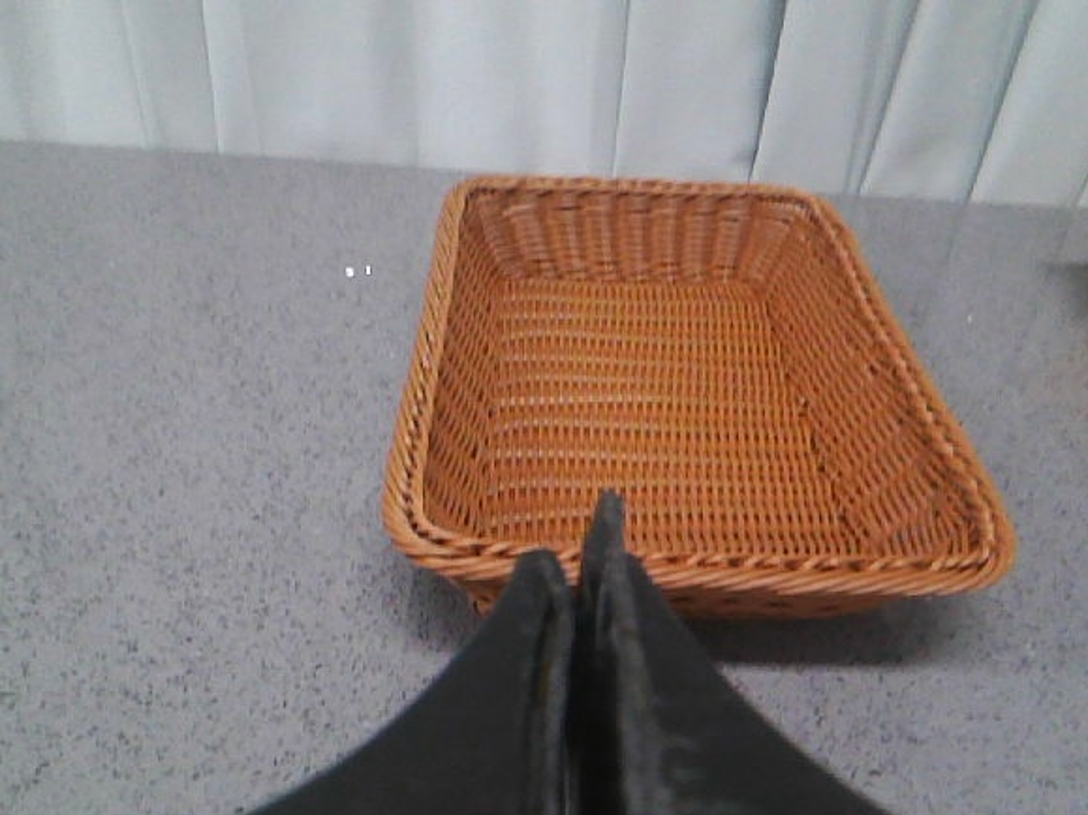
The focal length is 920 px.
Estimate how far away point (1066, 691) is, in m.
0.38
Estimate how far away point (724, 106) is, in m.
0.73
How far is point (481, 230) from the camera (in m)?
0.58
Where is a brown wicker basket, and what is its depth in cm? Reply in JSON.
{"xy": [688, 348], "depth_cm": 54.4}
